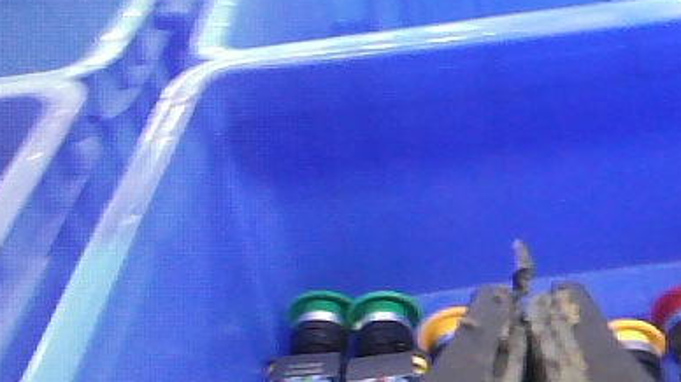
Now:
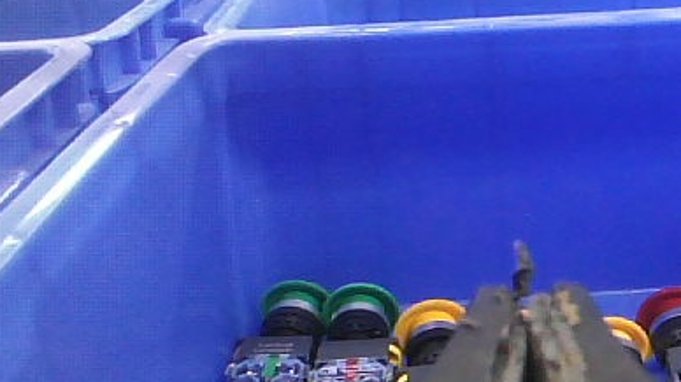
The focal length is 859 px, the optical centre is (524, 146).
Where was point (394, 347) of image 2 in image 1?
[419, 360]
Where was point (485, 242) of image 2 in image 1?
[498, 236]
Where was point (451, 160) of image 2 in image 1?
[460, 165]
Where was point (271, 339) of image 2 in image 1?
[300, 358]
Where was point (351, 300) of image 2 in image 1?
[374, 309]
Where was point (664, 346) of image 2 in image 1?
[678, 350]
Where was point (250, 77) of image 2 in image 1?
[249, 105]
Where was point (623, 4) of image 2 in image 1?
out of view
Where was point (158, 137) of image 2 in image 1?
[169, 210]
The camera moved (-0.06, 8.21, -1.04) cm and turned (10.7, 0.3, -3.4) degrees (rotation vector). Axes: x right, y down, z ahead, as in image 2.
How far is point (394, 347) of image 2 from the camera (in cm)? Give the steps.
Match in image 1: (419, 360)
Lens distortion: small
Corrected for the turn = (419, 360) rotated by (-10.7, -0.3, 3.4) degrees = (389, 534)
Parallax in y = 534 − 347 = 187 px
Pixels from centre = 534 − 146 = 388 px
Depth = (focal length × move down − pixels from centre × move ahead) / parallax = (859 × 8.21 − 388 × (-1.04)) / 187 = (7052.39 − (-403.52)) / 187 = 7455.91 / 187 = 39.9 cm
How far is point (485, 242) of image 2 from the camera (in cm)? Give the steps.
Match in image 1: (498, 236)
Lens distortion: small
Corrected for the turn = (498, 236) rotated by (-10.7, -0.3, 3.4) degrees = (482, 401)
Parallax in y = 401 − 242 = 159 px
Pixels from centre = 401 − 146 = 255 px
Depth = (focal length × move down − pixels from centre × move ahead) / parallax = (859 × 8.21 − 255 × (-1.04)) / 159 = (7052.39 − (-265.2)) / 159 = 7317.59 / 159 = 46.0 cm
